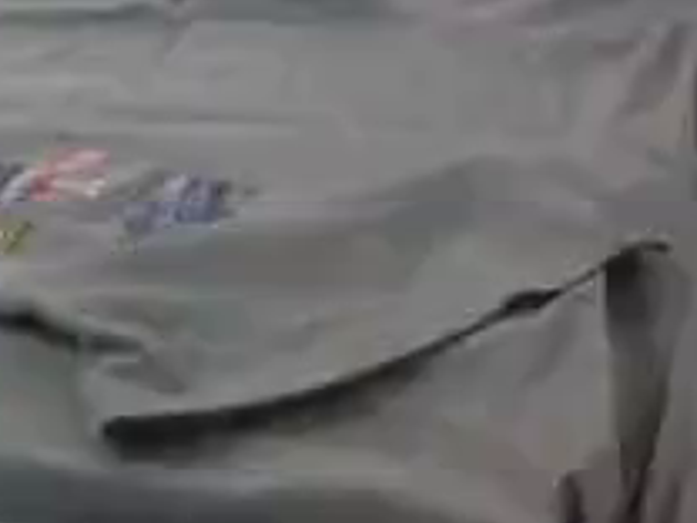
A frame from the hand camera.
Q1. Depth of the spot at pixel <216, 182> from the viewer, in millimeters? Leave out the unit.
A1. 439

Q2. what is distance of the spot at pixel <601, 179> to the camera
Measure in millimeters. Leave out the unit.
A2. 397

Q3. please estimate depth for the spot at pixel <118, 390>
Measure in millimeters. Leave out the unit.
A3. 339

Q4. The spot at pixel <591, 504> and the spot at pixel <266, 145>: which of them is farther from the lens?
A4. spot at pixel <266, 145>

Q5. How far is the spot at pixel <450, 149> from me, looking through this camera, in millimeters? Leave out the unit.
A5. 432

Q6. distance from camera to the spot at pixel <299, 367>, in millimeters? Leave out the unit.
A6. 340

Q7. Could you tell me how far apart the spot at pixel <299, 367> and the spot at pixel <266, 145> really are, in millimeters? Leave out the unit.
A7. 140

